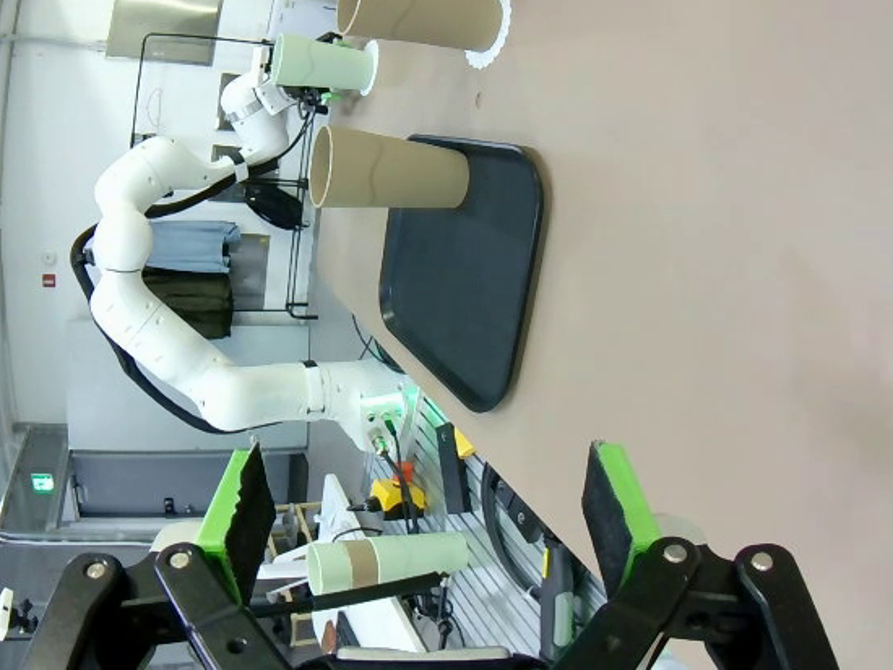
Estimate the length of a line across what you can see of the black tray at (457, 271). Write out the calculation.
True span ≈ 26.4 cm
Opposite edges: (441, 381), (475, 142)
Span in pixels = √((475 - 441)² + (381 - 142)²) = 241 px
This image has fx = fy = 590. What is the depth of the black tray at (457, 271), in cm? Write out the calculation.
Depth = focal length × true span / span in pixels = 590 × 26.4 / 241 = 64.6 cm
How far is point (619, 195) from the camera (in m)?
0.42
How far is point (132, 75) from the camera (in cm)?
364.4
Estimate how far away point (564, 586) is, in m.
0.62
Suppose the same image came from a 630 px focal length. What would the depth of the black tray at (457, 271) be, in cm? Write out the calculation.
Depth = focal length × true span / span in pixels = 630 × 26.4 / 241 = 69.0 cm
